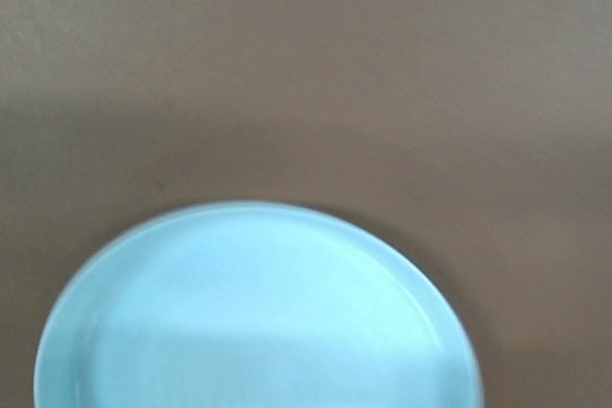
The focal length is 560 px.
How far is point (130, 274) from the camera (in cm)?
22.3
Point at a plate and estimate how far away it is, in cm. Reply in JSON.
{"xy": [239, 334], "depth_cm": 23.7}
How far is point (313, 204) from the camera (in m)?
0.224
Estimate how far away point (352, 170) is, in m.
0.220
